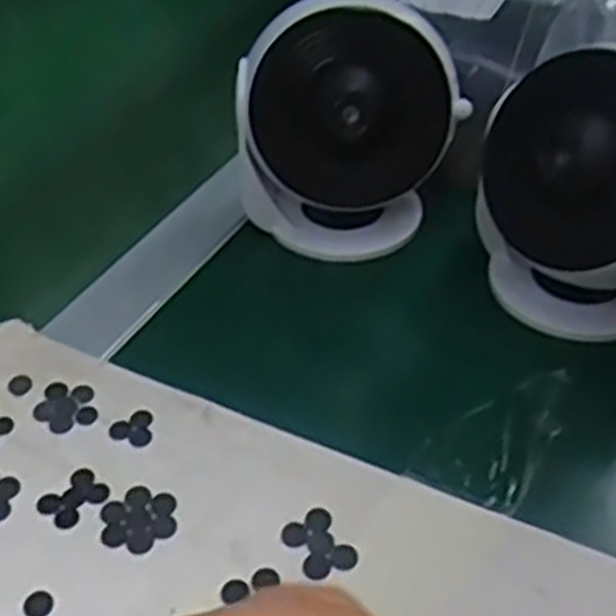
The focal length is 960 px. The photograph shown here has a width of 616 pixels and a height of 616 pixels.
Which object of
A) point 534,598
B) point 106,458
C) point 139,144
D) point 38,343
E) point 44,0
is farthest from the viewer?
point 139,144

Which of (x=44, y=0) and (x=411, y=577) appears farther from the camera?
(x=44, y=0)

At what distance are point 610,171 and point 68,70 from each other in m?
1.482

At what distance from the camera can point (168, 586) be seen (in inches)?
13.85

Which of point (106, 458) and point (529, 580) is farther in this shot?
point (106, 458)

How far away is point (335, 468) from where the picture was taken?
1.282 ft

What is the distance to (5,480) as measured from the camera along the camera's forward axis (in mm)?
388

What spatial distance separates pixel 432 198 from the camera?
0.544 metres

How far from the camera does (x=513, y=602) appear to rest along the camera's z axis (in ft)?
1.153

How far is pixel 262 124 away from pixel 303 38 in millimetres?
58

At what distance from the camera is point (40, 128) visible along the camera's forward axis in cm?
181.9

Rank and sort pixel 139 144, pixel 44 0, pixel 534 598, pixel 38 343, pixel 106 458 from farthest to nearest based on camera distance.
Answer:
pixel 139 144 > pixel 44 0 > pixel 38 343 > pixel 106 458 > pixel 534 598

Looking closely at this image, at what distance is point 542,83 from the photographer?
434 mm

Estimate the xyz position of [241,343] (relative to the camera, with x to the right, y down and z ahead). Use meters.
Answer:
(-0.037, 0.019, 0.535)

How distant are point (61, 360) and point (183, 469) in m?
0.088

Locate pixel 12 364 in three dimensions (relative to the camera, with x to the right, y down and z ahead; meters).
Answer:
(-0.133, 0.025, 0.433)

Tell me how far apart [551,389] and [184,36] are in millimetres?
1313

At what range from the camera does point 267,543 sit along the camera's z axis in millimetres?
365

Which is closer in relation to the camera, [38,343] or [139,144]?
[38,343]

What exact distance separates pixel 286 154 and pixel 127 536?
193 mm

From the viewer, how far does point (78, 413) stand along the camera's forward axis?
0.414 metres

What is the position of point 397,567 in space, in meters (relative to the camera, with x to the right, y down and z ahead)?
(0.033, 0.095, 0.360)

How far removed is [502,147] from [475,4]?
218 mm
